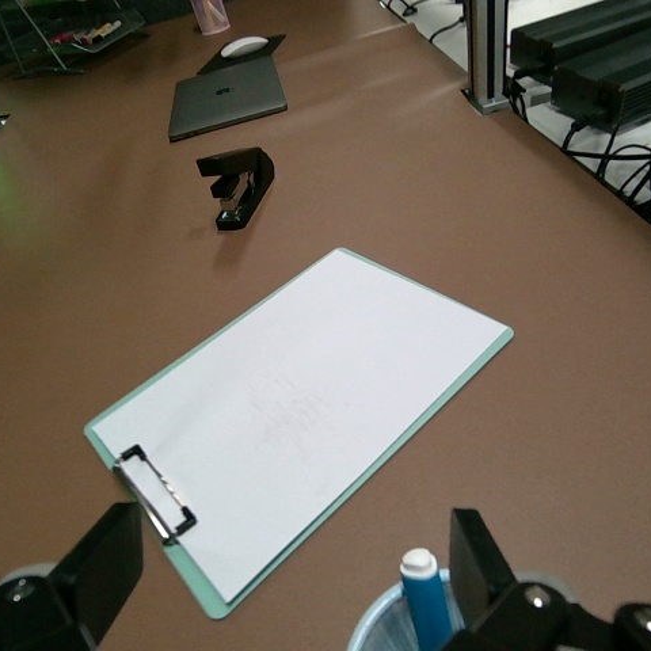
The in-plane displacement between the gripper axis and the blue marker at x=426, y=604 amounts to 2 in right and 2 in down.
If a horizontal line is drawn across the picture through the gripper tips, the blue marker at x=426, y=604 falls below it.
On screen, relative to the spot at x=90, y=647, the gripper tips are higher.
